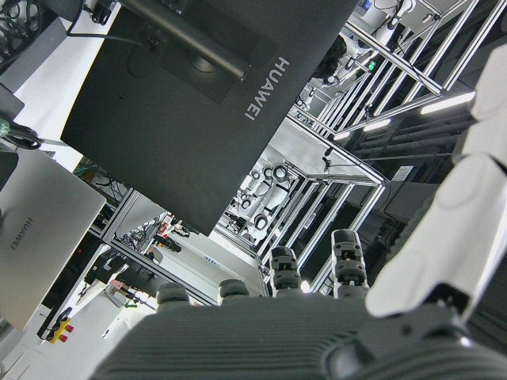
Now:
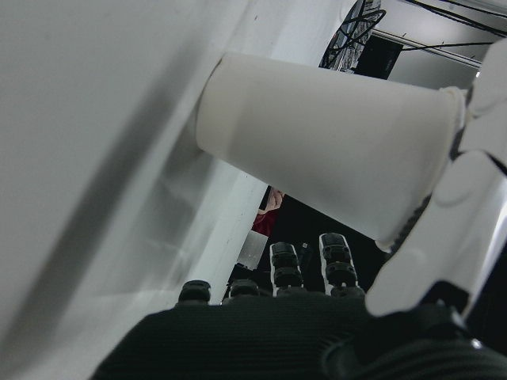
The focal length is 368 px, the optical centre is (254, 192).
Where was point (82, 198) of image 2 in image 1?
out of view
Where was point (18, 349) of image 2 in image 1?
out of view
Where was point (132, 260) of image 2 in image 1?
out of view
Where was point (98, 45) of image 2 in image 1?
out of view
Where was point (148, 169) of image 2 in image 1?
out of view
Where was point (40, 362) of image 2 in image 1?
out of view
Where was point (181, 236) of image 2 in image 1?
out of view
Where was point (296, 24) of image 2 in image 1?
out of view
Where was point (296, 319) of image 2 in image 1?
on the gripper
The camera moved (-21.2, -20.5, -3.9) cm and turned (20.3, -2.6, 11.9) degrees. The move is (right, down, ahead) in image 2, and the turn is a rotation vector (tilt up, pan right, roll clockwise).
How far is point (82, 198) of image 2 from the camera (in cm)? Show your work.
Match in image 1: out of view, so can't triangulate
Estimated depth ≈ 10.9 cm
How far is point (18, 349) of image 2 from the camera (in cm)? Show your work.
Match in image 1: out of view, so can't triangulate
Estimated depth ≈ 10.6 cm
